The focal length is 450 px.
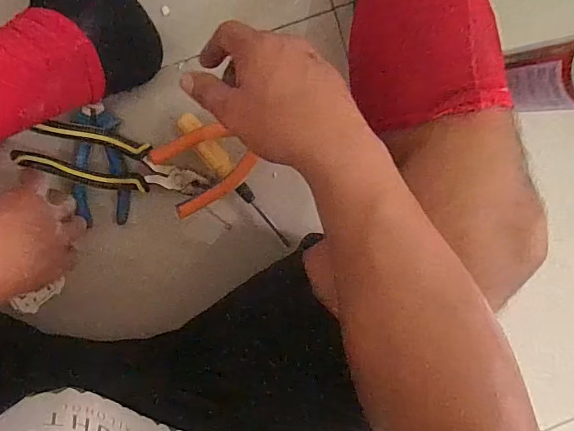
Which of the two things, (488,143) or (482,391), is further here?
(488,143)

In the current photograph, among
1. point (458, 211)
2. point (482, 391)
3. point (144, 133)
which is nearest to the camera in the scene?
point (482, 391)

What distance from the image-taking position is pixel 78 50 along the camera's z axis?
346mm

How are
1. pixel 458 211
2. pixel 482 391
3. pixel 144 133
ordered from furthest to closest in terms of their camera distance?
pixel 144 133 > pixel 458 211 > pixel 482 391

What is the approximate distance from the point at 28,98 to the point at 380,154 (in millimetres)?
272

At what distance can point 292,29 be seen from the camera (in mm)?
488

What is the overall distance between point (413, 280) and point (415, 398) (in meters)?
0.070

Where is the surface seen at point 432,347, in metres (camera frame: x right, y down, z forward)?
(0.085, 0.079, 0.290)

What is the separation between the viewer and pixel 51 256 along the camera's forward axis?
35.3 centimetres

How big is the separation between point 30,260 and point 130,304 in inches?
7.06

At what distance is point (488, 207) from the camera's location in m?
0.354

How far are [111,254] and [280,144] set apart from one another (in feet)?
0.905

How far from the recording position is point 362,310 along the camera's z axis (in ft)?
1.010

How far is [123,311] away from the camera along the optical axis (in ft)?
1.584

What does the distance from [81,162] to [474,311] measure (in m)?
0.369

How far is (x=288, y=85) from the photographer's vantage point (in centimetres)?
29.9

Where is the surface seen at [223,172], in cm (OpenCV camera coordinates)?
(-6.9, -4.7, 47.0)

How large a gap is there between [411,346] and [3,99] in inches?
13.18

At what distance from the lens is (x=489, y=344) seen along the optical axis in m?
0.298

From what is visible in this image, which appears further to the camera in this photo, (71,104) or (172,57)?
(172,57)

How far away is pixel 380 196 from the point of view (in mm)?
301

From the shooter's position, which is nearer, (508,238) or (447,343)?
(447,343)

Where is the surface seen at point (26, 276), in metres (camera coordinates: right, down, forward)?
(-0.198, 0.046, 0.319)
